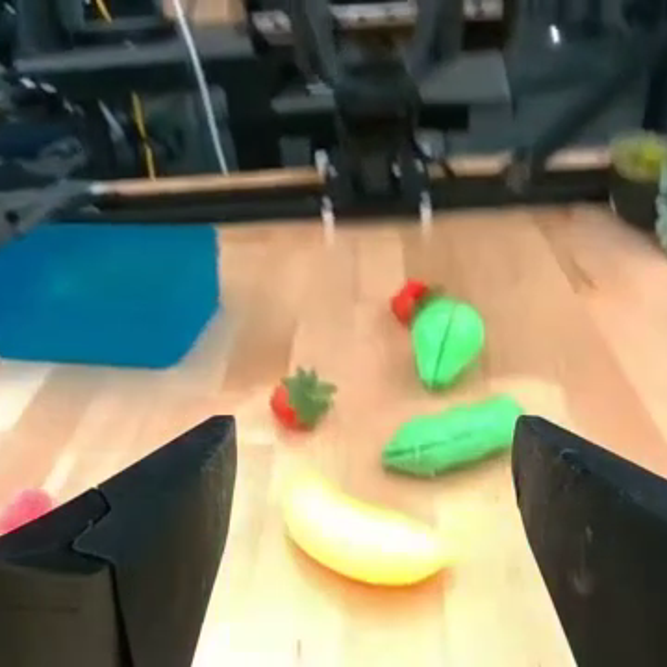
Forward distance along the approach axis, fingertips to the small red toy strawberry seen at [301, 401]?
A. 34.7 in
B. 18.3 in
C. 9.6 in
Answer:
C
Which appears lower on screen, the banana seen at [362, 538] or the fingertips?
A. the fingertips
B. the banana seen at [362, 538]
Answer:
B
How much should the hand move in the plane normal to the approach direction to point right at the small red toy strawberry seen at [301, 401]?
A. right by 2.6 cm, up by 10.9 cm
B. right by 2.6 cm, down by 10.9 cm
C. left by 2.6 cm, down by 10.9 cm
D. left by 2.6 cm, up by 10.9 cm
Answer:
C
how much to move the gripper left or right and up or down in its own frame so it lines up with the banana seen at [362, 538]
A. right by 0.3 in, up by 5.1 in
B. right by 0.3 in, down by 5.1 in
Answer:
B
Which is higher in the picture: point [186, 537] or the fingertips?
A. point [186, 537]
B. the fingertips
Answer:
B
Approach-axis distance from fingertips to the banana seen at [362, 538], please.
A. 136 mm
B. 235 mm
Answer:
A
